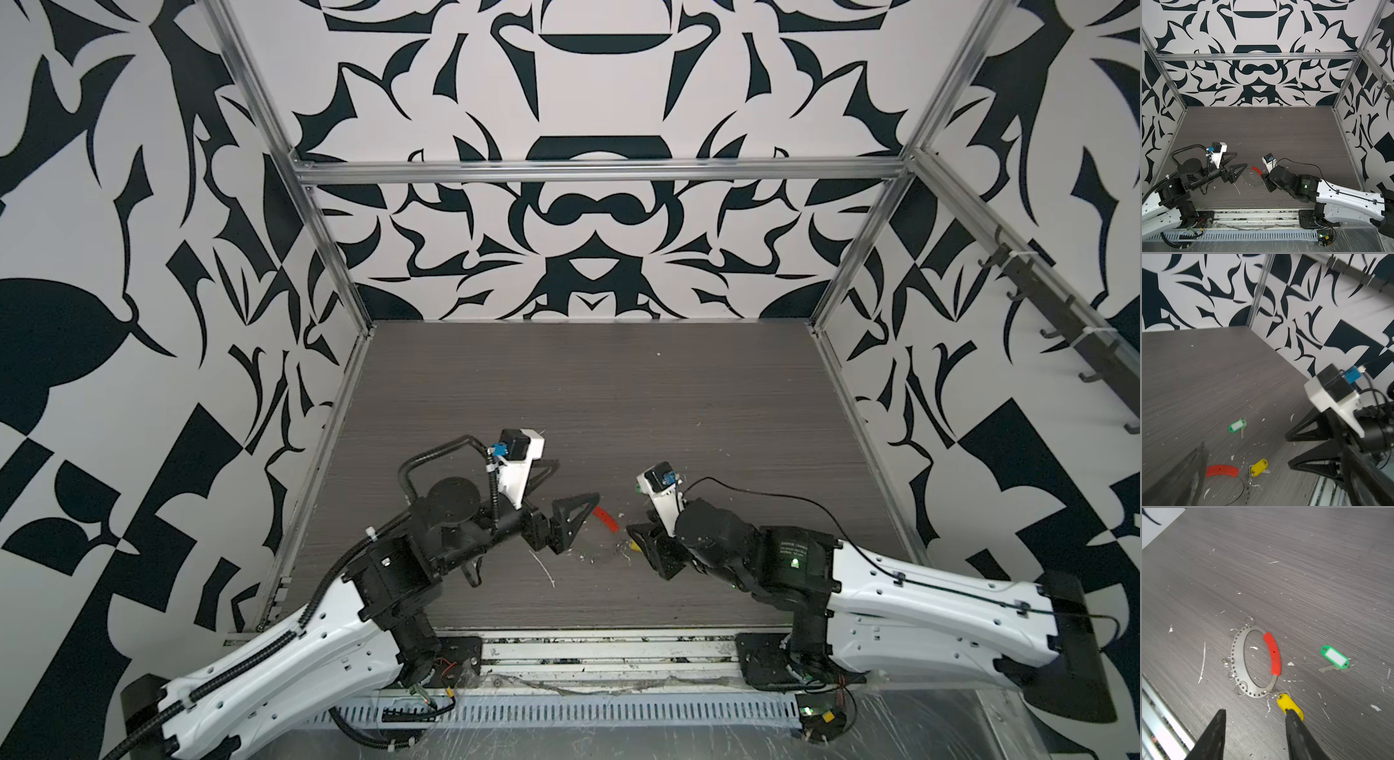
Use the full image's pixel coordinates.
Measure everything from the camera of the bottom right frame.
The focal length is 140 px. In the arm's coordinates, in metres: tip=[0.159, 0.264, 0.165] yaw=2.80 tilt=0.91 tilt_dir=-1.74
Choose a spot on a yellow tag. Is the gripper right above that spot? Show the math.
Yellow tag: pixel (1286, 702)
Spot straight below the gripper: (1275, 708)
Error right in the image ~ 0.019 m
Error up in the image ~ 0.008 m
Image right, in the arm's axes = (cos(yaw), sin(yaw)) = (cos(2.80), sin(2.80)) = (-0.942, 0.335)
Image up, in the arm's axes = (-sin(yaw), cos(yaw)) = (-0.335, -0.942)
Move = error right * image right + error up * image up = 0.019 * (-0.942, 0.335) + 0.008 * (-0.335, -0.942) = (-0.021, -0.001) m
New position = tip + move = (0.159, 0.264) + (-0.021, -0.001) = (0.138, 0.263) m
Length of the move = sqrt((-0.021)**2 + (-0.001)**2) = 0.021 m
Lined up (within 0.02 m)? 0.021 >= 0.02, so no
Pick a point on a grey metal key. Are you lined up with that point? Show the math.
Grey metal key: pixel (1327, 668)
Spot straight below the gripper: (1275, 708)
Error right in the image ~ 0.093 m
Error up in the image ~ 0.058 m
Image right, in the arm's axes = (cos(yaw), sin(yaw)) = (cos(2.80), sin(2.80)) = (-0.942, 0.335)
Image up, in the arm's axes = (-sin(yaw), cos(yaw)) = (-0.335, -0.942)
Move = error right * image right + error up * image up = 0.093 * (-0.942, 0.335) + 0.058 * (-0.335, -0.942) = (-0.107, -0.023) m
New position = tip + move = (0.159, 0.264) + (-0.107, -0.023) = (0.052, 0.241) m
Length of the move = sqrt((-0.107)**2 + (-0.023)**2) = 0.109 m
Lined up (within 0.02 m)? 0.109 >= 0.02, so no
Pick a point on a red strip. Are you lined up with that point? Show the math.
Red strip: pixel (1272, 653)
Spot straight below the gripper: (1275, 708)
Error right in the image ~ 0.000 m
Error up in the image ~ 0.088 m
Image right, in the arm's axes = (cos(yaw), sin(yaw)) = (cos(2.80), sin(2.80)) = (-0.942, 0.335)
Image up, in the arm's axes = (-sin(yaw), cos(yaw)) = (-0.335, -0.942)
Move = error right * image right + error up * image up = 0.000 * (-0.942, 0.335) + 0.088 * (-0.335, -0.942) = (-0.029, -0.083) m
New position = tip + move = (0.159, 0.264) + (-0.029, -0.083) = (0.130, 0.181) m
Length of the move = sqrt((-0.029)**2 + (-0.083)**2) = 0.088 m
Lined up (within 0.02 m)? 0.088 >= 0.02, so no
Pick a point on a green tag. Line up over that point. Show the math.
Green tag: pixel (1334, 657)
Spot straight below the gripper: (1275, 708)
Error right in the image ~ 0.108 m
Error up in the image ~ 0.075 m
Image right, in the arm's axes = (cos(yaw), sin(yaw)) = (cos(2.80), sin(2.80)) = (-0.942, 0.335)
Image up, in the arm's axes = (-sin(yaw), cos(yaw)) = (-0.335, -0.942)
Move = error right * image right + error up * image up = 0.108 * (-0.942, 0.335) + 0.075 * (-0.335, -0.942) = (-0.127, -0.034) m
New position = tip + move = (0.159, 0.264) + (-0.127, -0.034) = (0.032, 0.230) m
Length of the move = sqrt((-0.127)**2 + (-0.034)**2) = 0.131 m
Lined up before the move (within 0.02 m)? 0.131 >= 0.02, so no
